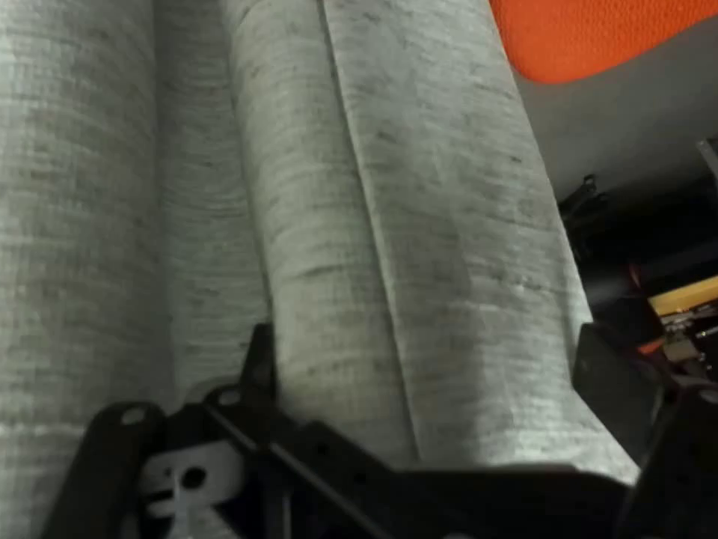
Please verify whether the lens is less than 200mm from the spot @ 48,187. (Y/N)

Y

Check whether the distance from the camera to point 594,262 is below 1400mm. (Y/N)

N

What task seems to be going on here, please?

Possibly handling or folding fabric

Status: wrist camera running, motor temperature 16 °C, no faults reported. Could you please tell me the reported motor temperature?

16 °C

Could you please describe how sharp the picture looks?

Somewhat soft and slightly blurry

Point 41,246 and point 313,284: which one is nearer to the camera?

It's point 41,246.

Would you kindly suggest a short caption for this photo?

Gripper close to grey fabric

